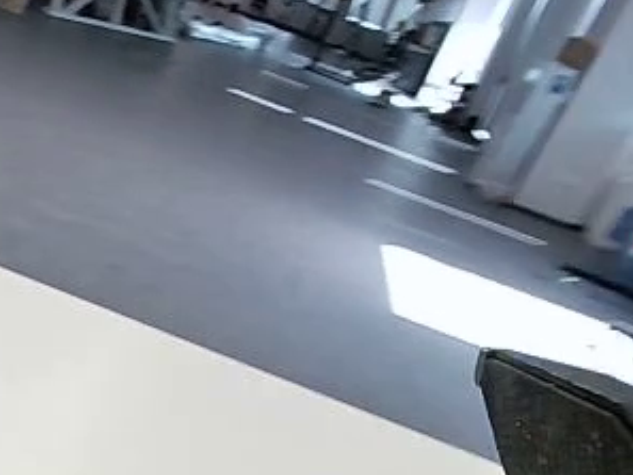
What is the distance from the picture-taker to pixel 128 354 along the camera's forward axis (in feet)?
1.554

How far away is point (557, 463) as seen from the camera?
0.080 meters

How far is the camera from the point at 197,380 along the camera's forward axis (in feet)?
1.571

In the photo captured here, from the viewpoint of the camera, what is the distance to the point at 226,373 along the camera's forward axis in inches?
19.73

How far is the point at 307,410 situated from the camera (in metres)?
0.501
